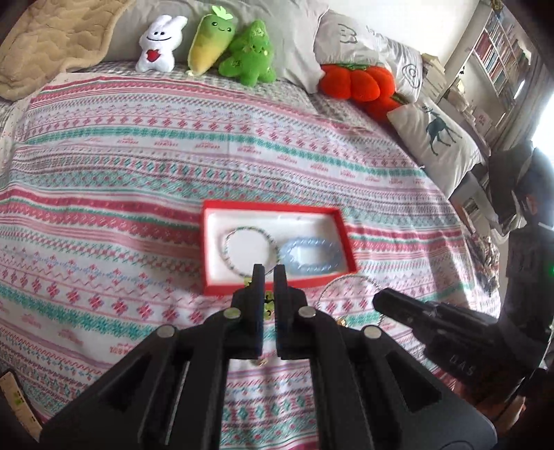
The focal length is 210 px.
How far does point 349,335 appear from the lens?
0.07 m

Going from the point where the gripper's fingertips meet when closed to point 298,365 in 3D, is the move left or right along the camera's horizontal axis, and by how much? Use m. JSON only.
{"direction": "right", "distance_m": 0.036}

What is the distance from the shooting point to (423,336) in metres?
0.09

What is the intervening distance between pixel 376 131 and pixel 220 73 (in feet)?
1.83

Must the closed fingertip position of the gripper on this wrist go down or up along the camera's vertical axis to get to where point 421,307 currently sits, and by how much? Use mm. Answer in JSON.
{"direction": "down", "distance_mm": 32}

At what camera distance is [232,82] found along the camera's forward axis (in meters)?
0.49

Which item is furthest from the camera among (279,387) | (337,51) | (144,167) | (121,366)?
(337,51)

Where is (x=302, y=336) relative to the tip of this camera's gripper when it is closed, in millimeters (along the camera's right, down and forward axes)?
(13, 9, -60)

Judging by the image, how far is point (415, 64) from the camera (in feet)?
2.22

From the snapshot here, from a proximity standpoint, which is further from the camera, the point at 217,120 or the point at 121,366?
the point at 217,120

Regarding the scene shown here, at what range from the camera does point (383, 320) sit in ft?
0.90

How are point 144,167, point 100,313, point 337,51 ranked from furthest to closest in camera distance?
point 337,51 → point 144,167 → point 100,313

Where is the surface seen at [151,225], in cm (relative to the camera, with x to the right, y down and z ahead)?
(-13.9, 0.8, 22.8)

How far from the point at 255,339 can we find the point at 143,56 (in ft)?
2.08

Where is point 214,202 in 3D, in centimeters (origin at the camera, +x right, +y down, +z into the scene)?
(-5.7, -1.7, 22.2)

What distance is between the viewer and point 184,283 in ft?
0.71

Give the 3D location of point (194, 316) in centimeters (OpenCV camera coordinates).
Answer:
(-7.8, 10.3, 19.8)

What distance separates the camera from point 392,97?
0.70 metres

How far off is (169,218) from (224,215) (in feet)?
0.25

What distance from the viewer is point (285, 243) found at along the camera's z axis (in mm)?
247

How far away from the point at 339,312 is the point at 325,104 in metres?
0.67

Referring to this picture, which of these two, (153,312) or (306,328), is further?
(153,312)

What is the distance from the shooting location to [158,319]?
0.18 metres

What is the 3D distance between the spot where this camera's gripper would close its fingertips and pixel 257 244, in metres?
0.11

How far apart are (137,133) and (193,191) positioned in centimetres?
16.6

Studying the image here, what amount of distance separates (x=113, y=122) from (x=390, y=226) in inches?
22.53

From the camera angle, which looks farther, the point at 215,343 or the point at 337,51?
the point at 337,51
